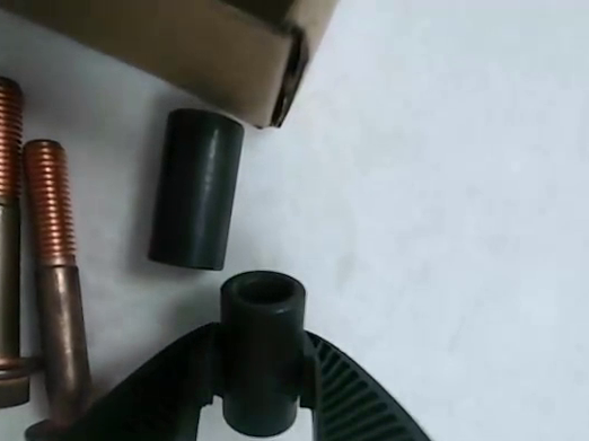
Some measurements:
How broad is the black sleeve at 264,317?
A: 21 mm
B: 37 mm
A
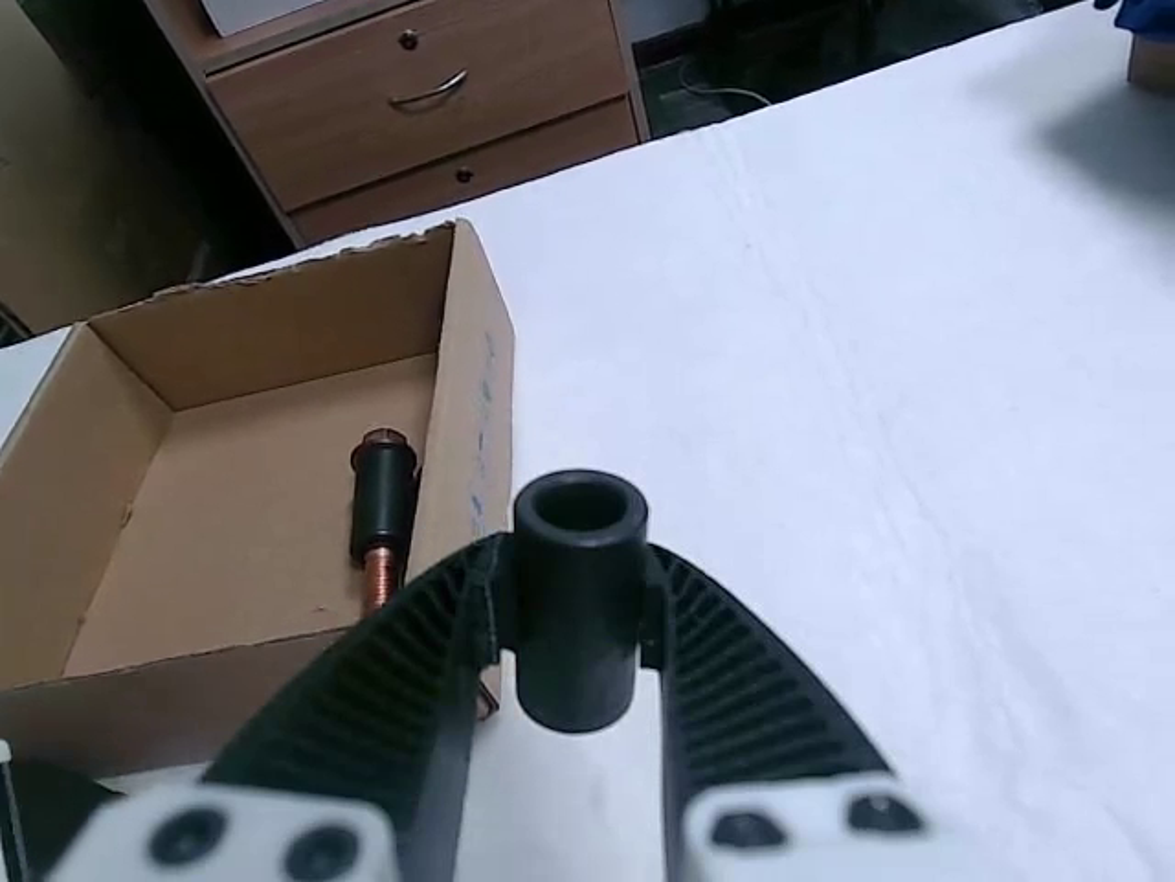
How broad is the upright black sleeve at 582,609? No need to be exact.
21 mm
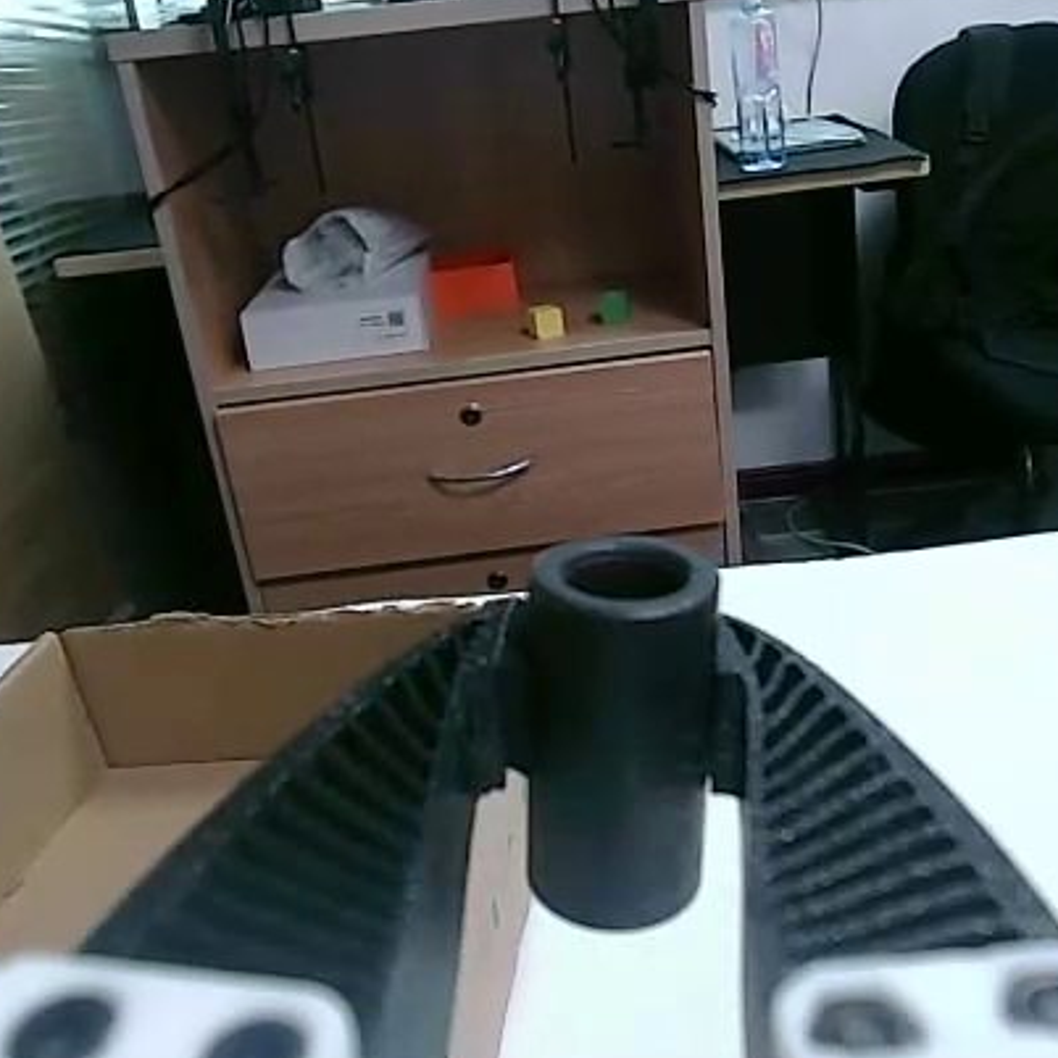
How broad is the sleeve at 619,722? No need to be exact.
20 mm
